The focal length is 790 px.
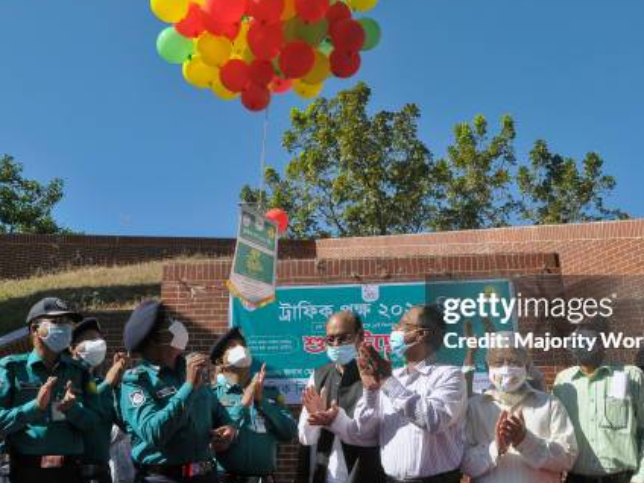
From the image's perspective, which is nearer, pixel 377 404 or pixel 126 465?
pixel 377 404

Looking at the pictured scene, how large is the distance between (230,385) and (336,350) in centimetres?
73

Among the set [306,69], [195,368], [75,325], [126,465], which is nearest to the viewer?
[195,368]

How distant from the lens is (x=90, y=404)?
14.8 ft

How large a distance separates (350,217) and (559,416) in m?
17.6

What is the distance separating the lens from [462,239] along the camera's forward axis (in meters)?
14.2

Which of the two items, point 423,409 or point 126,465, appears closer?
point 423,409

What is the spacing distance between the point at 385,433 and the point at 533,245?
858 centimetres

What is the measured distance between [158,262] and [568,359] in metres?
13.2

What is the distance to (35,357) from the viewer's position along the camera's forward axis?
447 cm

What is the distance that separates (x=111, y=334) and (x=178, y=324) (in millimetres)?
5586

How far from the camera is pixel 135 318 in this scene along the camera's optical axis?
13.7 ft

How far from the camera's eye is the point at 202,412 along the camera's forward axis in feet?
13.1

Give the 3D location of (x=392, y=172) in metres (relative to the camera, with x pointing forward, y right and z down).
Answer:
(22.08, 1.98, -1.94)

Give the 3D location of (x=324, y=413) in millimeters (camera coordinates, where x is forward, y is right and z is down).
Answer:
(4018, 12, 867)

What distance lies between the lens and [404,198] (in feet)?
72.0

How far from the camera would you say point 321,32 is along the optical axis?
760cm

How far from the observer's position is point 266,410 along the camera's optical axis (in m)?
4.70

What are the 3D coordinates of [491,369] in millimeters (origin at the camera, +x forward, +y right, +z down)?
(4412, 944, 714)

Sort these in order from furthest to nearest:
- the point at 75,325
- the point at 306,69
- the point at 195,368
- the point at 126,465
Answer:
the point at 306,69 > the point at 126,465 > the point at 75,325 > the point at 195,368

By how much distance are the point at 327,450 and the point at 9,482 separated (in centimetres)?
171

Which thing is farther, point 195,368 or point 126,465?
point 126,465

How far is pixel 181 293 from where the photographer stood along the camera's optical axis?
911 centimetres
